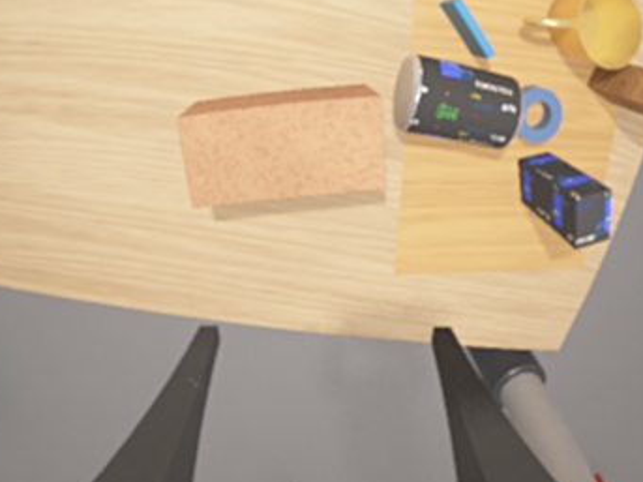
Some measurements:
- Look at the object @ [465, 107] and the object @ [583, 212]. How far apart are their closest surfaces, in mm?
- Approx. 48mm.
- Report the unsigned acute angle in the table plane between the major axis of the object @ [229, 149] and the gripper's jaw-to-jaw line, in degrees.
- Approx. 5°.
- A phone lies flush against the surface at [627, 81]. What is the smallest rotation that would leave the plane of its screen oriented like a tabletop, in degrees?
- Approx. 90°.
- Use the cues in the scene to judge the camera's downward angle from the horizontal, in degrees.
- Approx. 64°.
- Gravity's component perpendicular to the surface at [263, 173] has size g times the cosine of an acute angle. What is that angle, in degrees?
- Approx. 0°.
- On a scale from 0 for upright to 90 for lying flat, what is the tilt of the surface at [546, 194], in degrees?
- Approx. 0°.
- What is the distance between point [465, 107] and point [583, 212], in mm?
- Approx. 144mm.
